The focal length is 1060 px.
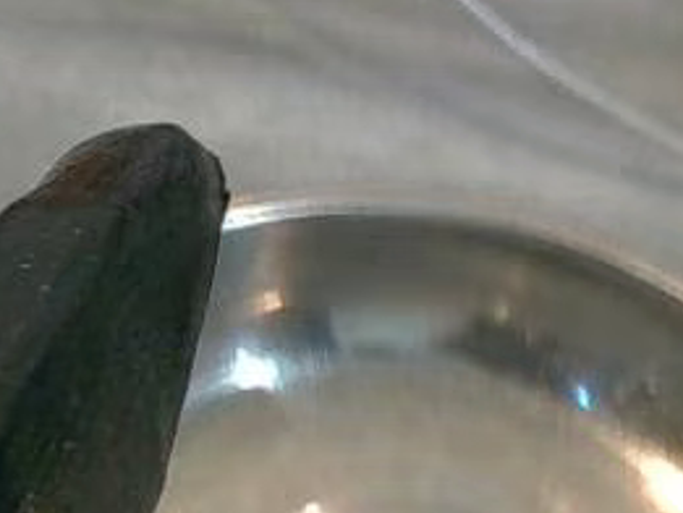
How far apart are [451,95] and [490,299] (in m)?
0.10

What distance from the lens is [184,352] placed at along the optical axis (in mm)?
95

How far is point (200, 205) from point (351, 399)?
8.7 cm

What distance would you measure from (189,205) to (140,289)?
14 millimetres

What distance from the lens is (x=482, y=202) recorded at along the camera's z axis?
0.775 feet

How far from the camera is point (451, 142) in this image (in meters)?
0.25

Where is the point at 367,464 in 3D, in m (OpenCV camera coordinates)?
(0.004, 0.033, 0.175)

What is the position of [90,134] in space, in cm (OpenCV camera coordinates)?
(-5.4, -2.7, 23.6)

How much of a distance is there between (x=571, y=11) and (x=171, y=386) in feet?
0.81

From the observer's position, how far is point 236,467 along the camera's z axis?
17.3 cm

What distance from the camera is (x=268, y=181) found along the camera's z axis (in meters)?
0.23

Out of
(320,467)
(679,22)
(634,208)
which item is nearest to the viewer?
(320,467)

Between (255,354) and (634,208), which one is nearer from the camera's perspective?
(255,354)

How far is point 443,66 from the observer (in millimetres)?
275

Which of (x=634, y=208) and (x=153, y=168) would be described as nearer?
(x=153, y=168)

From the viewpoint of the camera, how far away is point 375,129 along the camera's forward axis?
25.1cm

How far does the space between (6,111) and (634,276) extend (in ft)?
0.46

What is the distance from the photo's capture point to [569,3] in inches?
12.23

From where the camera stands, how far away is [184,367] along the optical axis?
0.316ft

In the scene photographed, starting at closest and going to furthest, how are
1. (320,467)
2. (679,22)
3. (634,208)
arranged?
(320,467), (634,208), (679,22)

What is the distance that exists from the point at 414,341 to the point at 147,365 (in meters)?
0.10

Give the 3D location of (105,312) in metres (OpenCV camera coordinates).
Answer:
(-0.016, 0.004, 0.075)

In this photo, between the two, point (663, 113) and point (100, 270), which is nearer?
point (100, 270)
